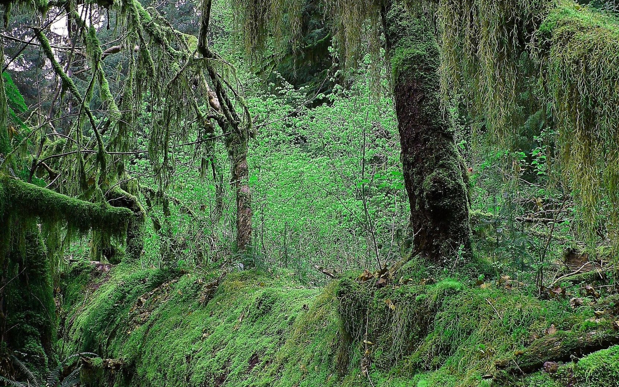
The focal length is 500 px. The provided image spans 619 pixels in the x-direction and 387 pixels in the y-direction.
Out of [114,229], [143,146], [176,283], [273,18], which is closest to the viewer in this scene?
[273,18]

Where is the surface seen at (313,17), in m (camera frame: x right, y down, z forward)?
(0.12, -4.71, 13.68)

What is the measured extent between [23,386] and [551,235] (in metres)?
5.87

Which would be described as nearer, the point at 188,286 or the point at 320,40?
the point at 188,286

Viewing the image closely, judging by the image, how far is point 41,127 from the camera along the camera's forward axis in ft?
24.4

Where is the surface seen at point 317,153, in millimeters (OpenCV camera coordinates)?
(195, -944, 11929)

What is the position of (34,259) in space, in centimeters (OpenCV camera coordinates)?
(-370, 90, 688)

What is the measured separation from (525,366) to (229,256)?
5.35m

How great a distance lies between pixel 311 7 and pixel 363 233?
300 inches

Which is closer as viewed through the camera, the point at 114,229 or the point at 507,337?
the point at 507,337

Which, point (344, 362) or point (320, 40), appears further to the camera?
point (320, 40)

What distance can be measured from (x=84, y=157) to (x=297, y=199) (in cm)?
382

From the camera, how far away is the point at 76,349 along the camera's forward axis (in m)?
7.74

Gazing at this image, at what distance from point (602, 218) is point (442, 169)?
1.31 metres

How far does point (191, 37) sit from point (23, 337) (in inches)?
231

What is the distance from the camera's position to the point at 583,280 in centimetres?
331

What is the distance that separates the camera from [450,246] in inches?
147

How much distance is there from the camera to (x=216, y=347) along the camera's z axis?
205 inches

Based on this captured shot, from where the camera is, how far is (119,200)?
8.92 meters

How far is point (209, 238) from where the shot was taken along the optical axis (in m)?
7.80

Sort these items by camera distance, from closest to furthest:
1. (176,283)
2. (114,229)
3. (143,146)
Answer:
1. (114,229)
2. (176,283)
3. (143,146)

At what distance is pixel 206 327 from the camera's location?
5.70 meters

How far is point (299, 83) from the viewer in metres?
16.4
